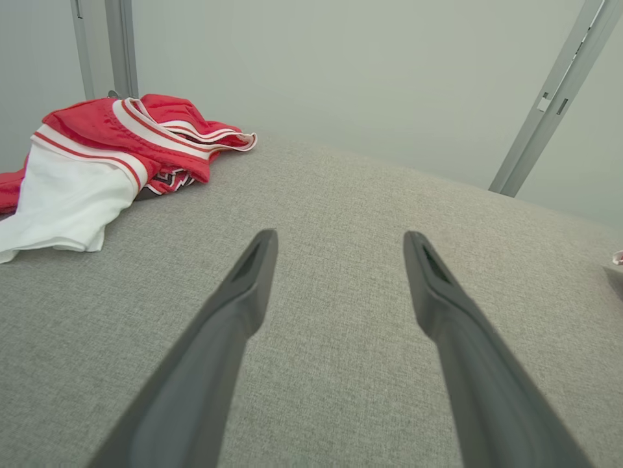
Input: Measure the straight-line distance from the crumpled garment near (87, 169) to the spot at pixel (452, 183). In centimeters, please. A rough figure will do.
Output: 46
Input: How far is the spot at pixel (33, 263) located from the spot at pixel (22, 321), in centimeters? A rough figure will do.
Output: 5
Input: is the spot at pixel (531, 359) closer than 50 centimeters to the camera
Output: yep
